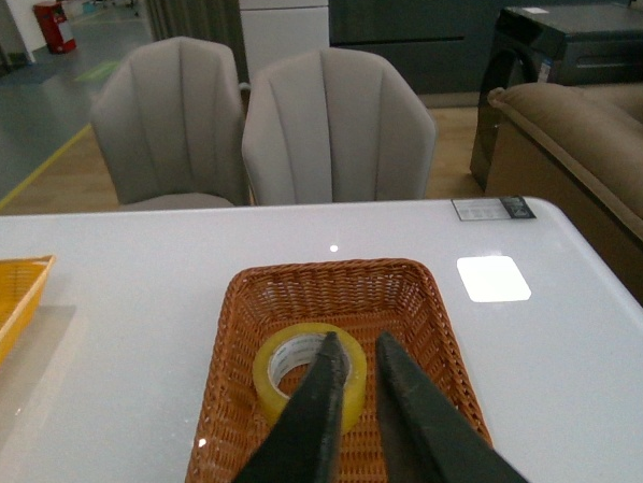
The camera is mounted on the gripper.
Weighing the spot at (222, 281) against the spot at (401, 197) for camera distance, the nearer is the spot at (222, 281).
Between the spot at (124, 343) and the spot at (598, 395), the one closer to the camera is the spot at (598, 395).
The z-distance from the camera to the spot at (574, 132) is one hundred eighteen centimetres.
